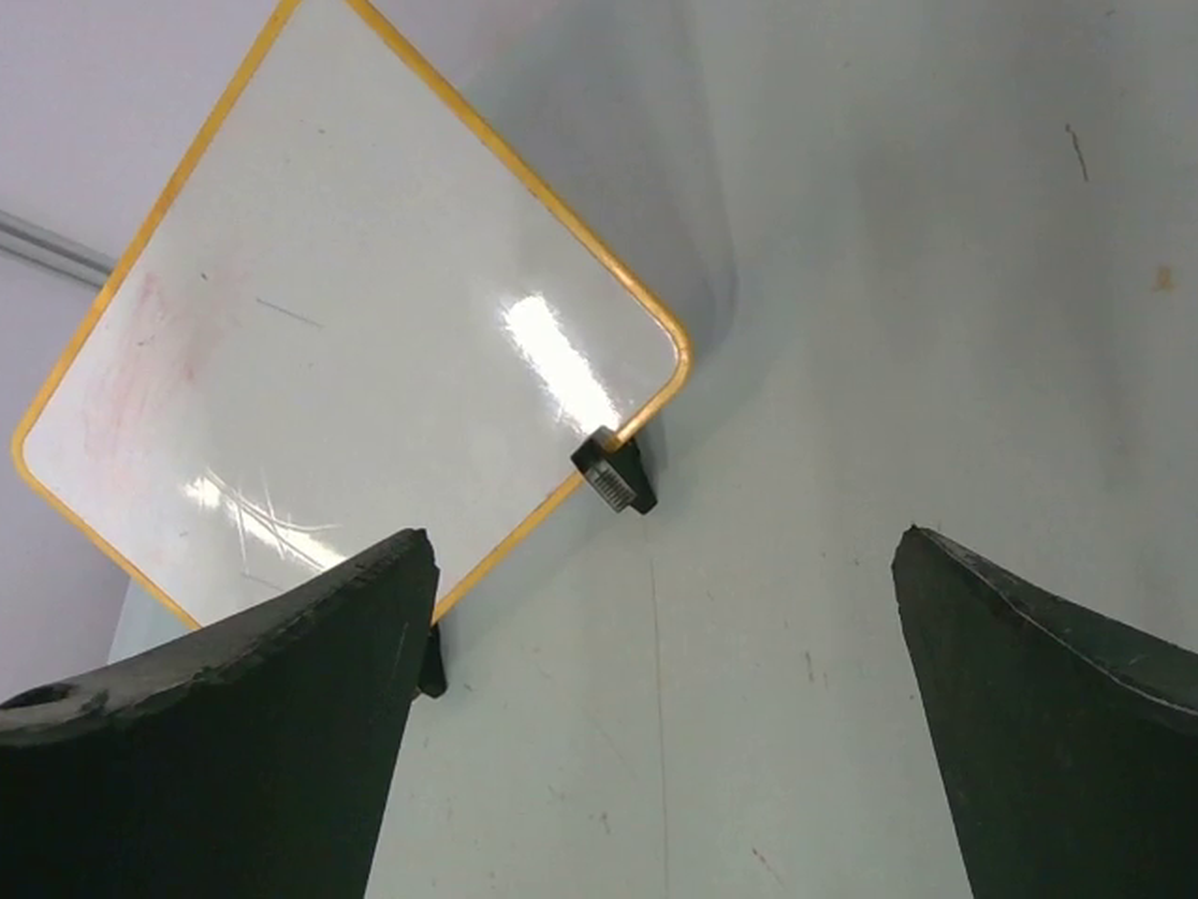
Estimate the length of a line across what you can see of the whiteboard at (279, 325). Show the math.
True span ≈ 20.6 cm
Opposite edges: (159, 202), (502, 554)
Apparent span = √((502 - 159)² + (554 - 202)²) = 491 px
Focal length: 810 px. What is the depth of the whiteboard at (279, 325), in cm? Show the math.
Depth = focal length · true span / apparent span = 810 · 20.6 / 491 = 34.0 cm
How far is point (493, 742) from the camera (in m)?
0.357
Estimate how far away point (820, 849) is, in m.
0.244
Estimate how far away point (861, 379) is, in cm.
28.8
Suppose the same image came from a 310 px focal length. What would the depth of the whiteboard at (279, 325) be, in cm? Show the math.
Depth = focal length · true span / apparent span = 310 · 20.6 / 491 = 13.0 cm
